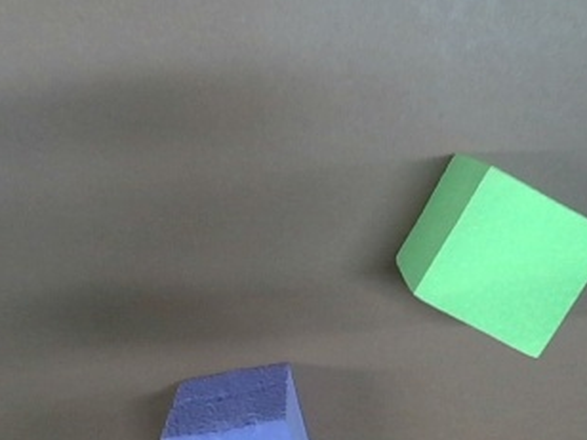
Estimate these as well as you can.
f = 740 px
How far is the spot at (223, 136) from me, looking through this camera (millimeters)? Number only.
348

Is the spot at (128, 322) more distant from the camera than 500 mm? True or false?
False.

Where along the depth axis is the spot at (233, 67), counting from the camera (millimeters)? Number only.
341

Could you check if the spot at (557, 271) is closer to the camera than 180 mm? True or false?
False.

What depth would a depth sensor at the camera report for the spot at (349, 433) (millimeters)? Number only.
381

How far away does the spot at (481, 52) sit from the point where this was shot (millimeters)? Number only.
337

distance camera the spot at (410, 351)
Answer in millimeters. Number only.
370

